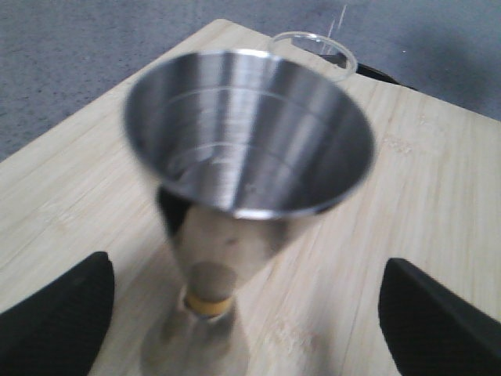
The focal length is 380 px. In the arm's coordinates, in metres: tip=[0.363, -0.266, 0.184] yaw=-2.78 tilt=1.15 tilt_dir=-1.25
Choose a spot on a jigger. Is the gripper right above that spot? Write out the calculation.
Jigger: pixel (249, 144)
Where the gripper would land: (249, 282)
Offset right in the picture ≈ -0.006 m
Offset up in the picture ≈ 0.012 m
Picture right, in the arm's axes = (cos(yaw), sin(yaw)) = (cos(-2.78), sin(-2.78)) = (-0.935, -0.354)
Picture up, in the arm's axes = (-sin(yaw), cos(yaw)) = (0.354, -0.935)
Move = offset right × picture right + offset up × picture up = -0.006 × (-0.935, -0.354) + 0.012 × (0.354, -0.935) = (0.010, -0.009) m
Target = tip + move = (0.363, -0.266) + (0.010, -0.009) = (0.373, -0.275) m
Distance to move = √(0.010² + (-0.009)²) = 0.013 m
Lined up (within 0.02 m)? 0.013 < 0.02, so yes
